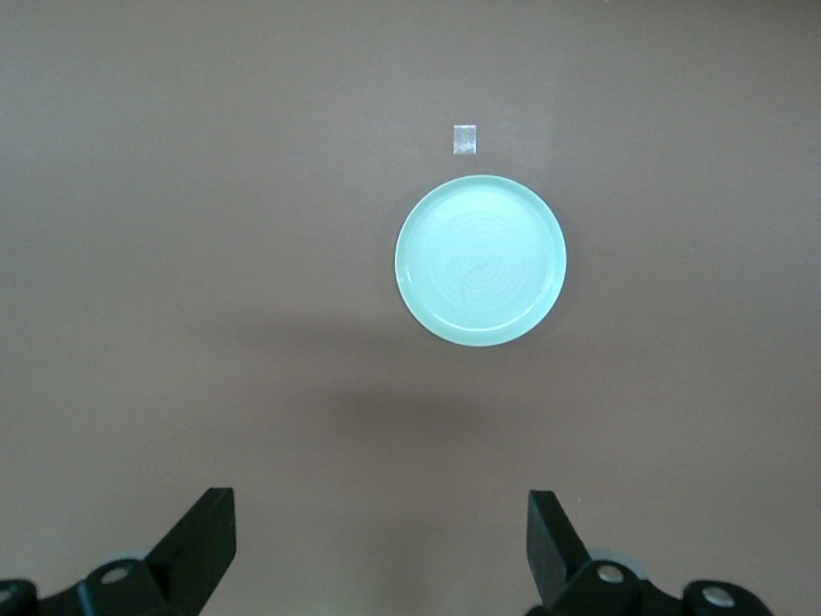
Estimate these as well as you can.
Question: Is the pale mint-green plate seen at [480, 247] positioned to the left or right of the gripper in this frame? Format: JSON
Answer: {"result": "right"}

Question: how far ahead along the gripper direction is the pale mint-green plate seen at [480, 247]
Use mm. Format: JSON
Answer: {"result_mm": 395}

